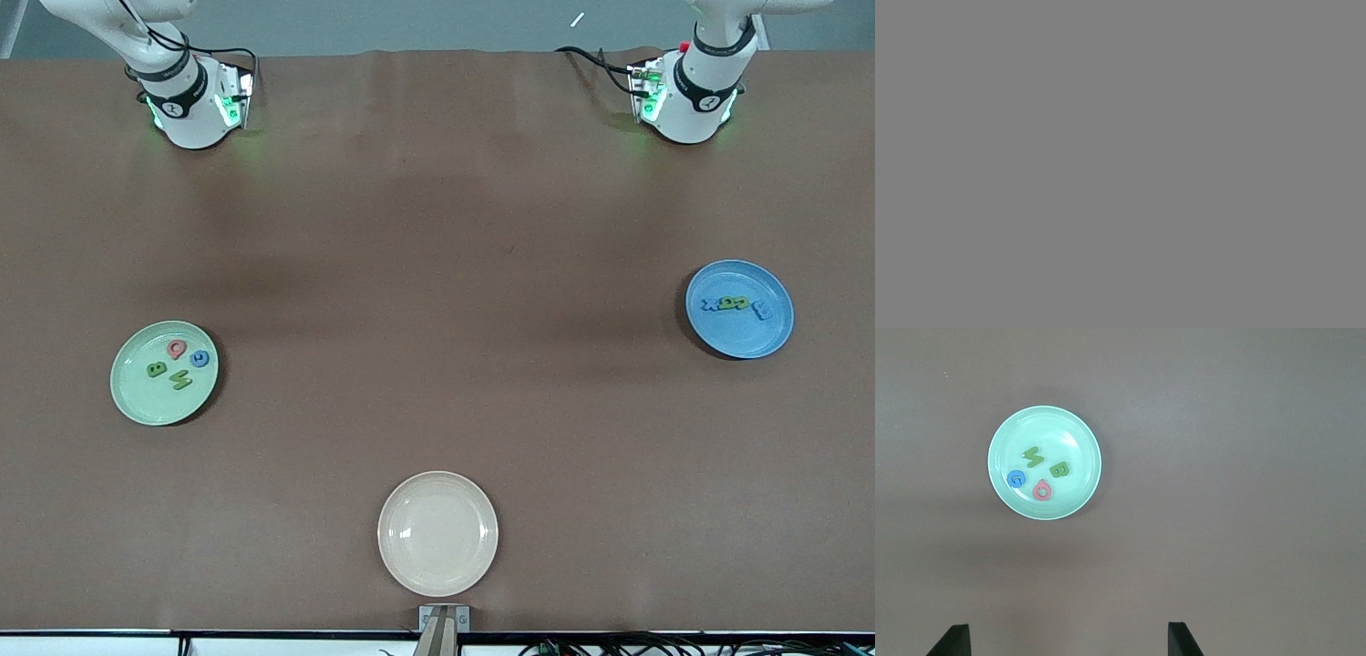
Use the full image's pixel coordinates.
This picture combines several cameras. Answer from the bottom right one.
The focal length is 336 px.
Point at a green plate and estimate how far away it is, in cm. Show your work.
Pixel: (1072, 444)
Edges: (1045, 405), (1045, 519)
Size in the image = 519 - 405 = 114 px
Physical size ≈ 19.8 cm
Depth = focal length · physical size / size in the image = 336 · 19.8 / 114 = 58.4 cm
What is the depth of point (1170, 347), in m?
0.573
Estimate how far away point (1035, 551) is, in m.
0.636
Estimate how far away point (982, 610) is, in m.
0.656
